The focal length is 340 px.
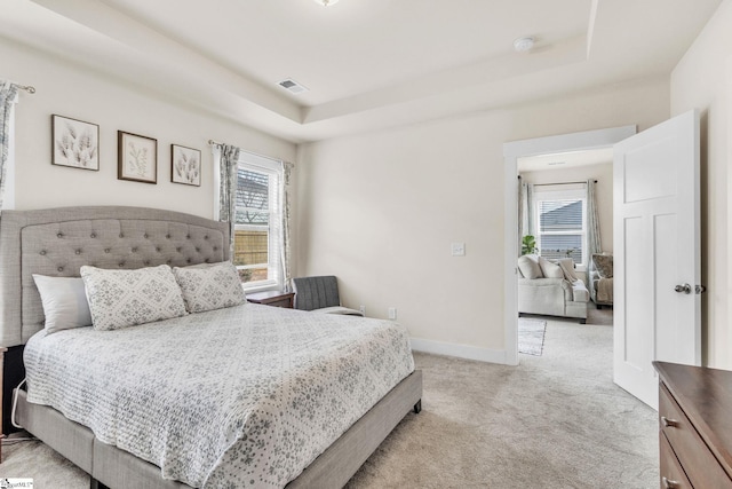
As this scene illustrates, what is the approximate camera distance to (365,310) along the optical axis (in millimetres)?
4180

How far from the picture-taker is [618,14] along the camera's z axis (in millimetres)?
1978

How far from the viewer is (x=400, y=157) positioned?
3.91m

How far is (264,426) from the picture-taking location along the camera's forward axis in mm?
1210

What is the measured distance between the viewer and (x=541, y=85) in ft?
9.46

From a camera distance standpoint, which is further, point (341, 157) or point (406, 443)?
point (341, 157)

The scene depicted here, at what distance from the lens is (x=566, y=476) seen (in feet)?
5.81

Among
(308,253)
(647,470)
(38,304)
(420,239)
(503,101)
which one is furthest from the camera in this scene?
(308,253)

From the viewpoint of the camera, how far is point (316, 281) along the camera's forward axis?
13.2ft

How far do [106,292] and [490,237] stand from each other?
125 inches

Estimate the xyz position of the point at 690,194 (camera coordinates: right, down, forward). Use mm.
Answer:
(2027, -315, 2145)

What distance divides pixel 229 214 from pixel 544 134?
3208 mm

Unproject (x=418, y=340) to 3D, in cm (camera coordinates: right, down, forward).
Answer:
(58, 108, 385)

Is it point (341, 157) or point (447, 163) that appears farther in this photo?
point (341, 157)

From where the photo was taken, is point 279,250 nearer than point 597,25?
No

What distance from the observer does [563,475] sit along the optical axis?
178 cm

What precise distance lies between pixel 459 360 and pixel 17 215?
146 inches

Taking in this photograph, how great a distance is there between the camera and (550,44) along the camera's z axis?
259cm

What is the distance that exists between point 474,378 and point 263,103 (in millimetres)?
3211

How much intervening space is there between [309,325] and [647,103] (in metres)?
3.22

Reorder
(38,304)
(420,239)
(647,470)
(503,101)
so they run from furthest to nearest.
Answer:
(420,239), (503,101), (38,304), (647,470)

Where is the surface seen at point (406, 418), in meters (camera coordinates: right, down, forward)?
(0.28, 1.19, 2.36)

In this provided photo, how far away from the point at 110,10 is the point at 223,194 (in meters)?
1.67
